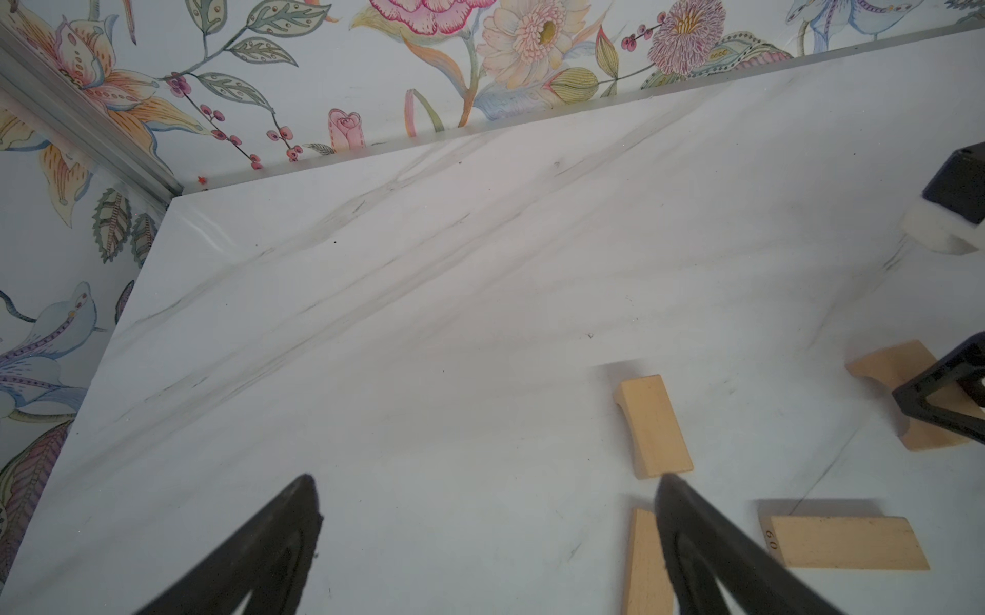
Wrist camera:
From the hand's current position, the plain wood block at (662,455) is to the right.
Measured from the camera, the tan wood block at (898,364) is 23.1 centimetres away.
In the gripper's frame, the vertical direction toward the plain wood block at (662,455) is down.
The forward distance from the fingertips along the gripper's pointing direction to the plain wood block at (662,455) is 9.6 centimetres.
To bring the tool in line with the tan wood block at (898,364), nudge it right.
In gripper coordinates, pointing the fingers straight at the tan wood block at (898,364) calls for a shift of 27.7 centimetres to the right and 5.3 centimetres down.
